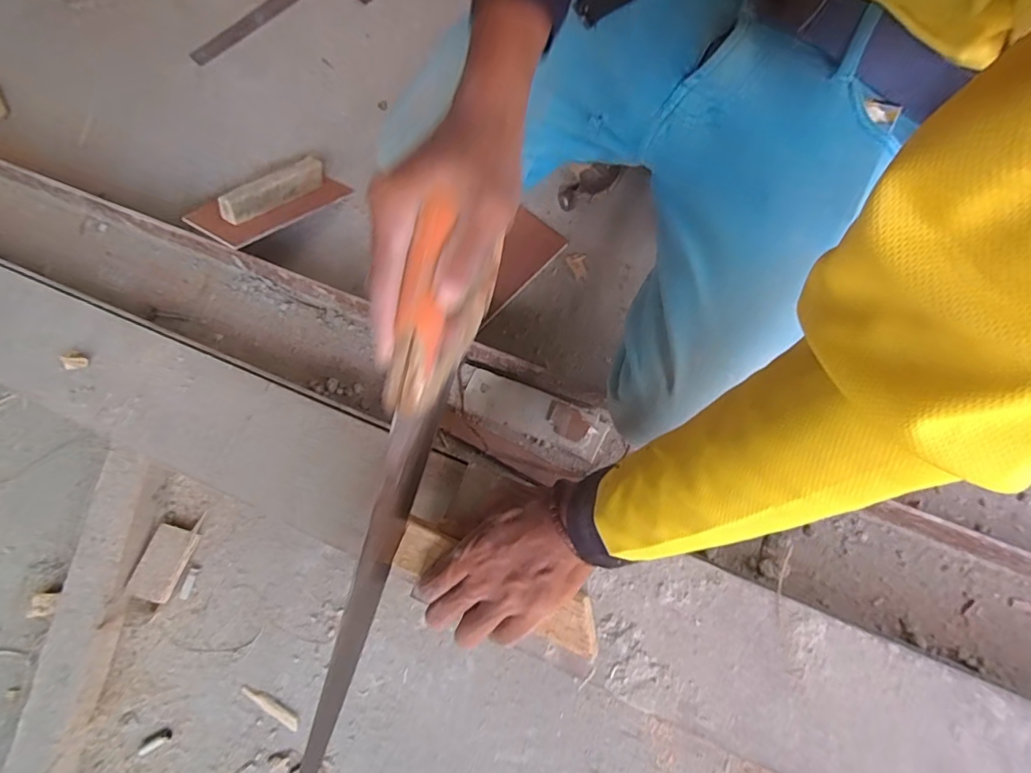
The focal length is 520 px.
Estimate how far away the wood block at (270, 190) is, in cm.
64.5
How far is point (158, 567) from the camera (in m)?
0.556
